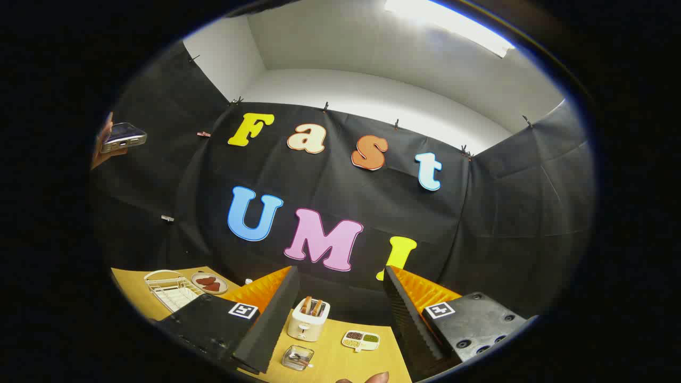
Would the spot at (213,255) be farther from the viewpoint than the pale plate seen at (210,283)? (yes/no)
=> Yes
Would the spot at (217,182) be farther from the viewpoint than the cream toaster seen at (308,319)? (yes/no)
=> Yes
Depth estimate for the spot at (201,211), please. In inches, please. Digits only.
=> 32.7
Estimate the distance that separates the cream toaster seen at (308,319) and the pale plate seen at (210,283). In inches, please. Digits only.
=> 22.0
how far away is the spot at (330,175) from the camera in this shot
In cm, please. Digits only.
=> 92.8
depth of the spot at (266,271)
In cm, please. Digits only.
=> 78.6
